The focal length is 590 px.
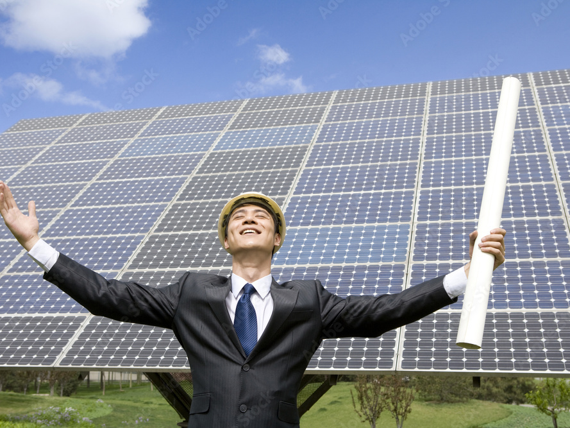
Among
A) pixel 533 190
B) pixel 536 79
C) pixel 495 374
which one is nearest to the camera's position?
pixel 495 374

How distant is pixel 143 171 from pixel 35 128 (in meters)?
7.32

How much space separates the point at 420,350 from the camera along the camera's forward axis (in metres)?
7.83

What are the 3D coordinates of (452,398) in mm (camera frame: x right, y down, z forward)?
(8305, 9097, 29027)

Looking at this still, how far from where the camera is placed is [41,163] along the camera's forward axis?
1629cm

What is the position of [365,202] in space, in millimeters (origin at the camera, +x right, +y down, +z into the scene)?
(1580, -226, 11495)

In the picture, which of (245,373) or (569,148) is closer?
(245,373)

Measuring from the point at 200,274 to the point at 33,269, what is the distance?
877cm

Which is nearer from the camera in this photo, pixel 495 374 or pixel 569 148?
pixel 495 374

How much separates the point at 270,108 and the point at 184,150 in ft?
11.9

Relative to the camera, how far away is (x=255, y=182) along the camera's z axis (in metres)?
13.0

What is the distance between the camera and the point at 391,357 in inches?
305

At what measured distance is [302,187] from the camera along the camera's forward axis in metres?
12.5

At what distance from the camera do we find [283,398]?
3170 millimetres

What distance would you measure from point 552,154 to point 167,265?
26.1ft

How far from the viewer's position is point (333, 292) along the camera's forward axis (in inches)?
354

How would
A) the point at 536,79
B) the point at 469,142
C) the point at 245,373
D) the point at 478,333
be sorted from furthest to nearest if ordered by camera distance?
the point at 536,79, the point at 469,142, the point at 245,373, the point at 478,333

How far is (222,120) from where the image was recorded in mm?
17688

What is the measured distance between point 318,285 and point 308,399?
5990 millimetres

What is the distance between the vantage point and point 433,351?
7734 mm

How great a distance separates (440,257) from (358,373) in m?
2.70

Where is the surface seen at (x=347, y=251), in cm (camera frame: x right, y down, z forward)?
(107, 65, 1012)
